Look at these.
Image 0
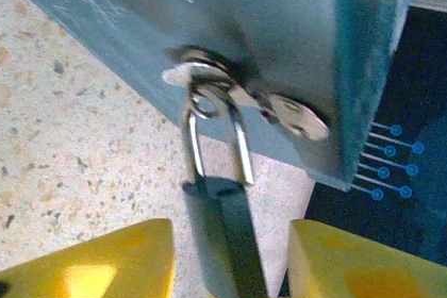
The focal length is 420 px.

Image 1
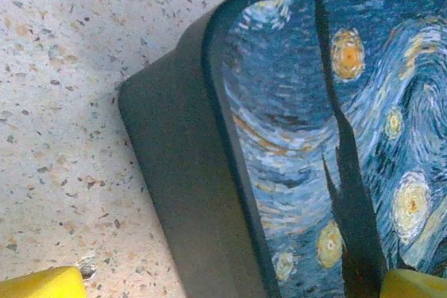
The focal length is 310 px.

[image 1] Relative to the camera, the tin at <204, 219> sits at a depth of 8.4 cm.
